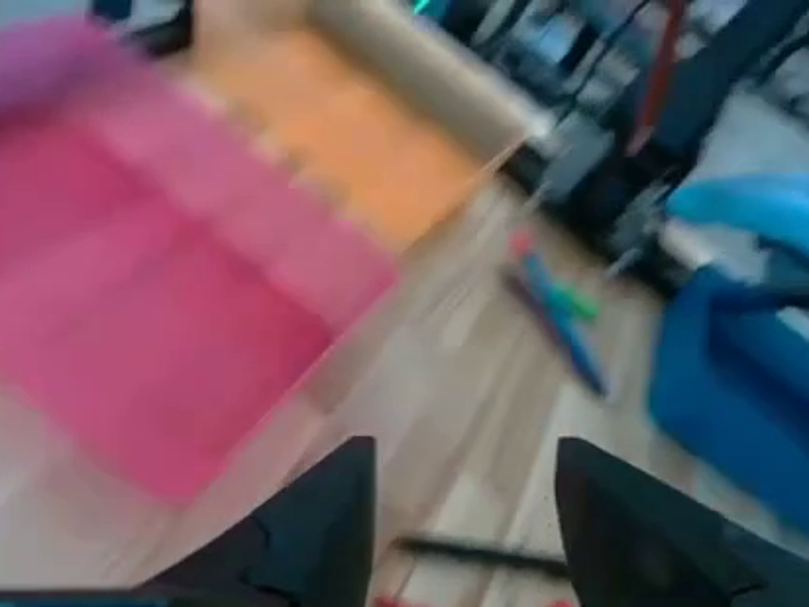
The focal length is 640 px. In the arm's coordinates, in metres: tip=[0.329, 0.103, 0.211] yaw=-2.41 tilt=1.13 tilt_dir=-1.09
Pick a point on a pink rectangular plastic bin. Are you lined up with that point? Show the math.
Pink rectangular plastic bin: pixel (24, 177)
Spot straight below the gripper: below the picture
Error right in the picture ≈ -0.165 m
Error up in the picture ≈ 0.265 m
Picture right, in the arm's axes = (cos(yaw), sin(yaw)) = (cos(-2.41), sin(-2.41)) = (-0.744, -0.668)
Picture up, in the arm's axes = (-sin(yaw), cos(yaw)) = (0.668, -0.744)
Move = error right × picture right + error up × picture up = -0.165 × (-0.744, -0.668) + 0.265 × (0.668, -0.744) = (0.300, -0.087) m
Target = tip + move = (0.329, 0.103) + (0.300, -0.087) = (0.629, 0.016) m
Distance to move = √(0.300² + (-0.087)²) = 0.312 m
Lined up (within 0.02 m)? 0.312 ≥ 0.02, so no
